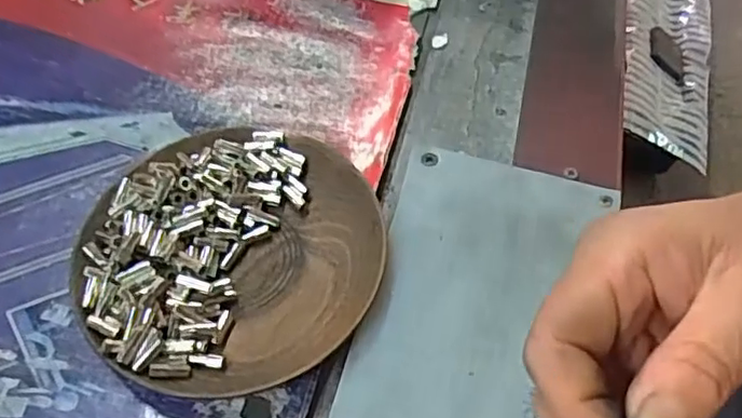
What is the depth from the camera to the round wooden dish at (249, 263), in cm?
26.7
